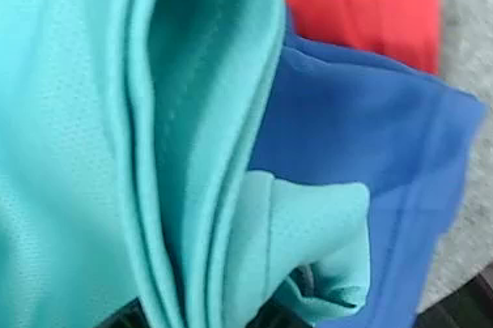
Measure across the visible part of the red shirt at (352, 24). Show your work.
Actual size ≈ 6.0 cm
Opposite edges: (293, 24), (440, 24)
Size in pixels = 440 − 293 = 147 px
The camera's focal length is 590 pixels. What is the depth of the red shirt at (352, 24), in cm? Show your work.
Distance from the camera = focal length × actual size ÷ size in pixels = 590 × 6.0 ÷ 147 = 24.1 cm
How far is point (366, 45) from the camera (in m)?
0.241
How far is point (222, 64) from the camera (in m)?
0.106
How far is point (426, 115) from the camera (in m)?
0.235
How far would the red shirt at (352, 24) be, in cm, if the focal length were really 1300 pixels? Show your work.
Distance from the camera = focal length × actual size ÷ size in pixels = 1300 × 6.0 ÷ 147 = 53.1 cm
